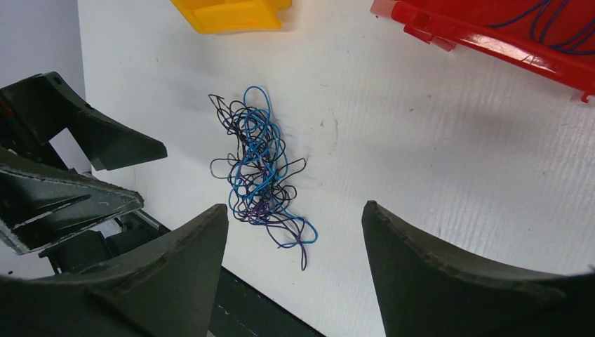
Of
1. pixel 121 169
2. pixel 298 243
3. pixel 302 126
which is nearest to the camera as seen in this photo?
pixel 302 126

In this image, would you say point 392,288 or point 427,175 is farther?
point 427,175

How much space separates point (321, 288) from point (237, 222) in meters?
0.142

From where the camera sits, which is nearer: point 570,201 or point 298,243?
point 570,201

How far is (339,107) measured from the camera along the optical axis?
0.287 m

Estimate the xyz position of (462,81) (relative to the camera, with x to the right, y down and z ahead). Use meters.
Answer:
(0.122, -0.066, 0.223)

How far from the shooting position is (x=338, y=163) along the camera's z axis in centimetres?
29.8

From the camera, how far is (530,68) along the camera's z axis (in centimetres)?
14.1

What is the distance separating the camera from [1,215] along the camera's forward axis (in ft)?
0.659

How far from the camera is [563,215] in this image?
0.200 meters

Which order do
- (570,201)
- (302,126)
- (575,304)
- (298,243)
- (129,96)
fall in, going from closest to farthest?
(575,304), (570,201), (302,126), (298,243), (129,96)

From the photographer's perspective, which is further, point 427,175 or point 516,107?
point 427,175

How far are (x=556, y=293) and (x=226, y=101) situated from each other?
0.375 m

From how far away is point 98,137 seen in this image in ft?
0.968

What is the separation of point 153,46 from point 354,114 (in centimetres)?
35.3

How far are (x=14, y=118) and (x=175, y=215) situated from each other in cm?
28.5

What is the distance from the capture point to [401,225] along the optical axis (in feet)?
0.355

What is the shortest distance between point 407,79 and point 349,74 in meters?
0.053

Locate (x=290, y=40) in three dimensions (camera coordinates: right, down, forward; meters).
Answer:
(-0.007, -0.133, 0.307)

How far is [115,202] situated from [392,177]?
0.742 feet

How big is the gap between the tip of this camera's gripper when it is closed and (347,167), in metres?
0.152

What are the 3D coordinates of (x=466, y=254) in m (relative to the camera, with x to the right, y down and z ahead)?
(0.046, 0.023, 0.083)

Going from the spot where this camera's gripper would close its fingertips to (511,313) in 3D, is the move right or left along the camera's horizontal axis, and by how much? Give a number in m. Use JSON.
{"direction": "right", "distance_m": 0.037}

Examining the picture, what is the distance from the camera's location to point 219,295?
0.463 m

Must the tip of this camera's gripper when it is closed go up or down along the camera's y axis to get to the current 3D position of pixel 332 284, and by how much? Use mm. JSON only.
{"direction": "down", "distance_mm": 104}

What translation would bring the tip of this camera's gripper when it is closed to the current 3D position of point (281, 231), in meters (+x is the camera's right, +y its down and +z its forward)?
(-0.019, 0.053, 0.209)

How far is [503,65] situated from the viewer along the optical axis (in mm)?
207
